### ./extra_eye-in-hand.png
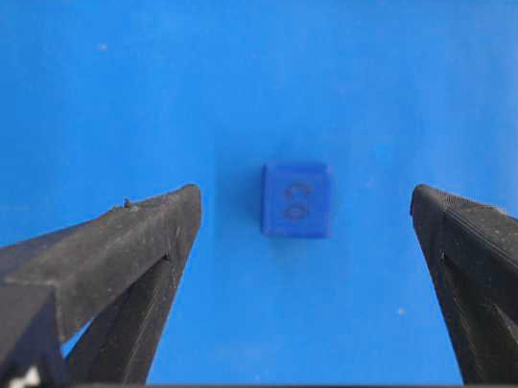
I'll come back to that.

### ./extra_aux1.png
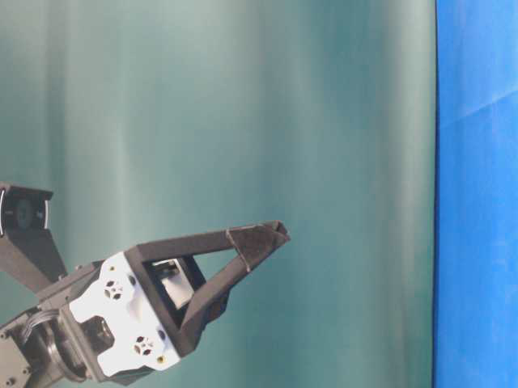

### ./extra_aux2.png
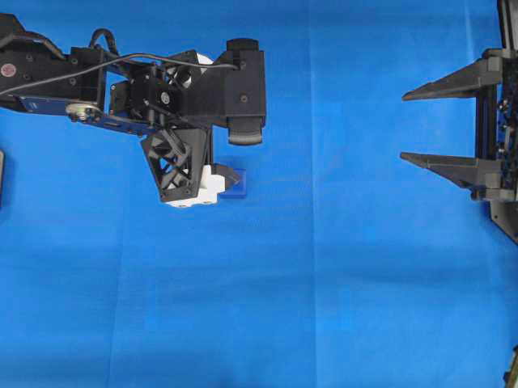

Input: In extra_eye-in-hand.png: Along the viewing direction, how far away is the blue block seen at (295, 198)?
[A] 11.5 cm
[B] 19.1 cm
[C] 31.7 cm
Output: C
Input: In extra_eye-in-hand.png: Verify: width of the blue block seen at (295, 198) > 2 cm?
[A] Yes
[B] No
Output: A
